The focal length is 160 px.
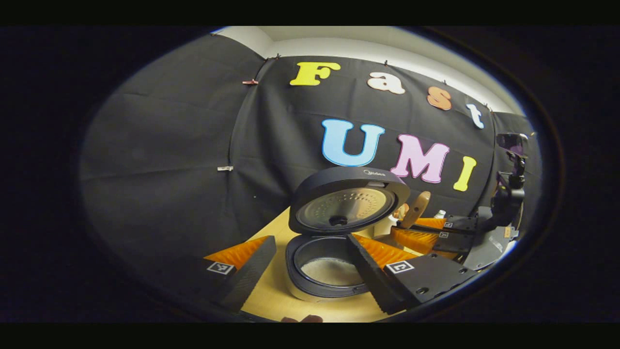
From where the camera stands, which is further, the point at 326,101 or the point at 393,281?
the point at 326,101

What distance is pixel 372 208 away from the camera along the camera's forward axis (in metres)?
0.334

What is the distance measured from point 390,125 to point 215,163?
1.038m

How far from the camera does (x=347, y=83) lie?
691mm

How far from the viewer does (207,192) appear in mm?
794

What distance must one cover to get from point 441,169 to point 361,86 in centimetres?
73.5

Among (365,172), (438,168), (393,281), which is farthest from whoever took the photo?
(438,168)

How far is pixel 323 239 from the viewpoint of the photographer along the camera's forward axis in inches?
15.01

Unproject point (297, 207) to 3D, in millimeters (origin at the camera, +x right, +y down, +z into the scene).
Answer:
(-22, 63, 268)

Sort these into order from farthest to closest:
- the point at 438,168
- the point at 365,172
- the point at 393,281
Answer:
the point at 438,168, the point at 365,172, the point at 393,281

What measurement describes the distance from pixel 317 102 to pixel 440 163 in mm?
835

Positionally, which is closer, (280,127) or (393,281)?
(393,281)

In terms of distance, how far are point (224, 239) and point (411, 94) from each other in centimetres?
174.3

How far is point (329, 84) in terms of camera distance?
2.322 feet

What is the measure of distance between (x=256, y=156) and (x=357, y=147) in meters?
0.595

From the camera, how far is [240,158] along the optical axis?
2.953 ft

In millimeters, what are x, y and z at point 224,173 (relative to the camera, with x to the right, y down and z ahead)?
(-552, -15, 896)

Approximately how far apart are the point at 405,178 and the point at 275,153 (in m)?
0.759

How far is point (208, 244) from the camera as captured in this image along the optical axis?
0.849m

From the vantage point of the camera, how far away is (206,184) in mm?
776

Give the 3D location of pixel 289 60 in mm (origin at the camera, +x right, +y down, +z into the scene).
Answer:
(-125, -799, 687)

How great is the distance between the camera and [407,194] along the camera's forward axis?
26.2 centimetres

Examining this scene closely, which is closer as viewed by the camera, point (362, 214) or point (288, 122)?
point (362, 214)
